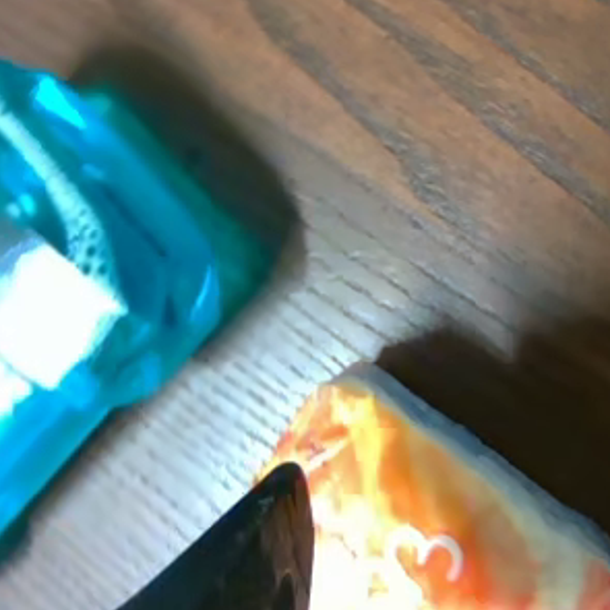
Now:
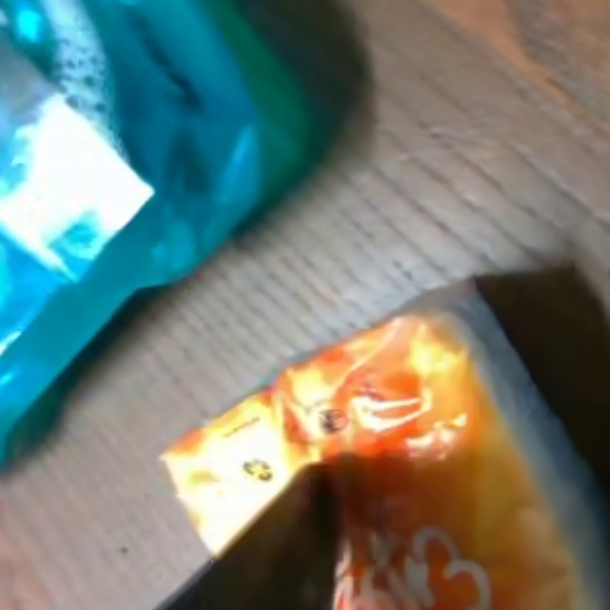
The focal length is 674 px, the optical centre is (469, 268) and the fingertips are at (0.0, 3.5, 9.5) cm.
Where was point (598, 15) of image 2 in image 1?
[465, 168]
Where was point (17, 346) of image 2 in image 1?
[14, 468]
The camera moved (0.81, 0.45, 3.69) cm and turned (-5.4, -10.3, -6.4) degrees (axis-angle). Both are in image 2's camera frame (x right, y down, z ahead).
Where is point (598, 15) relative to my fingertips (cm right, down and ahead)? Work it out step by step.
Match in image 1: (465, 168)
Lens distortion: small
With the camera's turn undone = (465, 168) rotated by (5.4, 10.3, 6.4) degrees = (604, 107)
Disparity in y = 107 − 15 = 92 px
Pixels from centre = 107 − 268 = -161 px
Depth = (focal length × move down − pixels from centre × move ahead) / disparity = (674 × 0.45 − (-161) × 3.69) / 92 = (303.3 − (-594.09)) / 92 = 897.39 / 92 = 9.8 cm
Right of the camera = (x − centre x) × depth / focal length = (598 − 469) × 9.8 / 674 = 1.9 cm
Down from the camera = (y − centre y) × depth / focal length = (15 − 268) × 9.8 / 674 = -3.7 cm
Offset = (right, down, depth) − fingertips = (1.9, -3.7, 9.8) − (0.0, 3.5, 9.5) = (1.9, -7.2, 0.3) cm
If I closed now, would that point be between the fingertips? no
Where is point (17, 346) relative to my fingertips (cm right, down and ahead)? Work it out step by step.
Match in image 1: (14, 468)
Lens distortion: small
With the camera's turn undone = (14, 468) rotated by (5.4, 10.3, 6.4) degrees = (166, 346)
Disparity in x = 166 − 17 = 149 px
Pixels from centre = 166 − 469 = -303 px
Depth = (focal length × move right − pixels from centre × move ahead) / disparity = (674 × 0.81 − (-303) × 3.69) / 149 = (545.94 − (-1118.07)) / 149 = 1664.01 / 149 = 11.2 cm
Right of the camera = (x − centre x) × depth / focal length = (17 − 469) × 11.2 / 674 = -7.5 cm
Down from the camera = (y − centre y) × depth / focal length = (346 − 268) × 11.2 / 674 = 1.3 cm
Offset = (right, down, depth) − fingertips = (-7.5, 1.3, 11.2) − (0.0, 3.5, 9.5) = (-7.5, -2.2, 1.7) cm
If I closed now, would that point be between the fingertips? no
